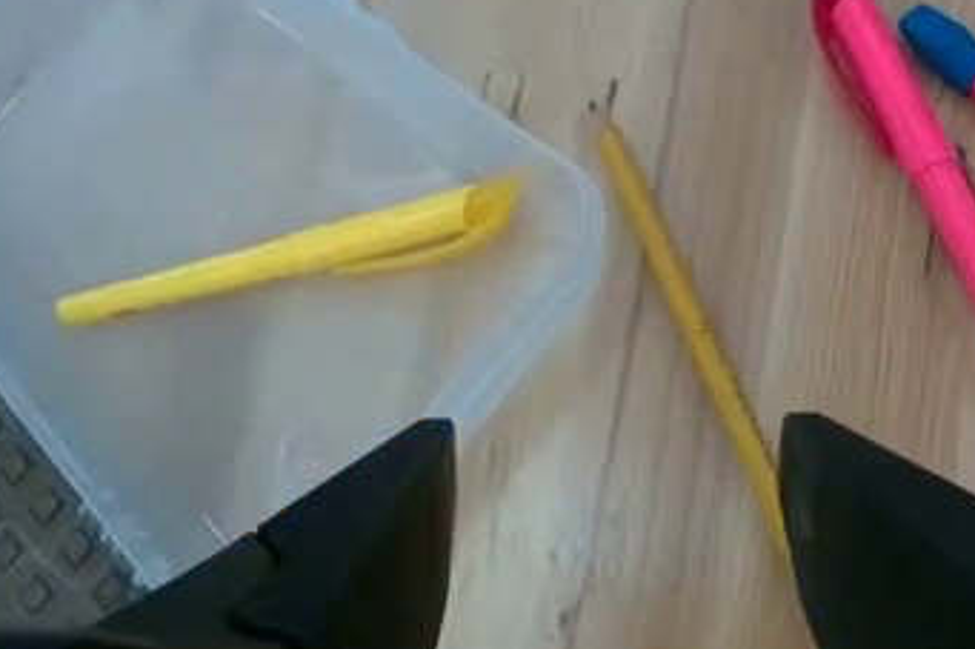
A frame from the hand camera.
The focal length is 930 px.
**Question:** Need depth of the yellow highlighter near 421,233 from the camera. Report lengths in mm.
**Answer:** 237

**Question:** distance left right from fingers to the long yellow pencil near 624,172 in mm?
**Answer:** right: 12

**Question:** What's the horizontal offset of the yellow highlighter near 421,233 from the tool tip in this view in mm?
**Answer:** left: 40

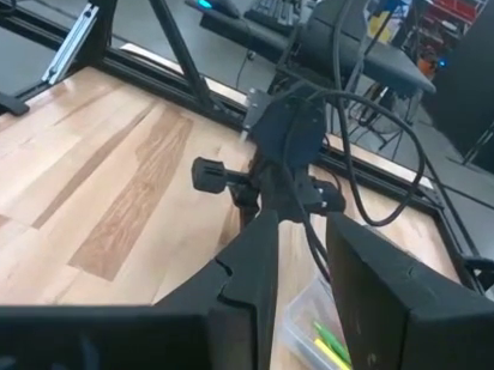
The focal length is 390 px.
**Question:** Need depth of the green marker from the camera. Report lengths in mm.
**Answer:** 401

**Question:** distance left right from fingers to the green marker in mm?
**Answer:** right: 50

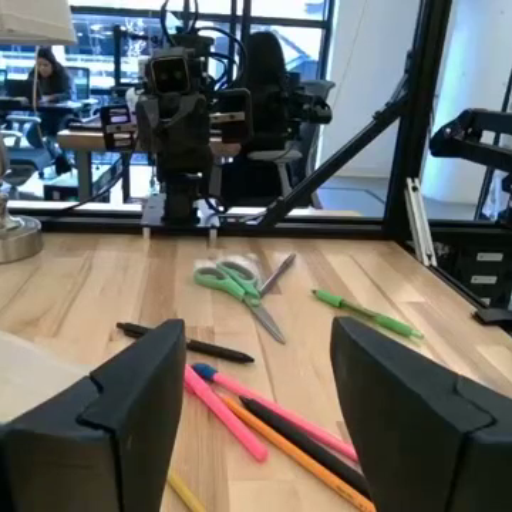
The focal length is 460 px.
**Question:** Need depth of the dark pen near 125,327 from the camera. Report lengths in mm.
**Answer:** 466

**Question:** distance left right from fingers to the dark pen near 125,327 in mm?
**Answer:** left: 106

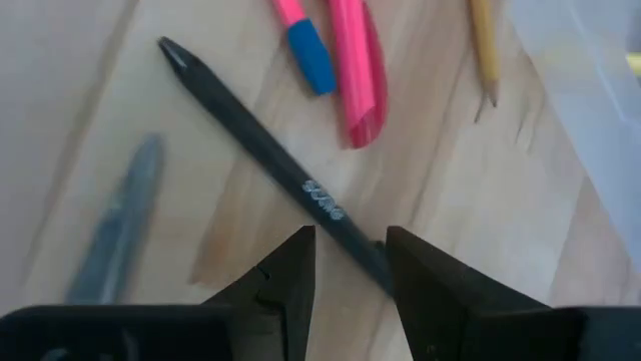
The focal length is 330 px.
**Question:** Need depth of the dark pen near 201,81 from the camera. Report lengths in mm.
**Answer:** 103

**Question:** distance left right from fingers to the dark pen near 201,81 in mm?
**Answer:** left: 49

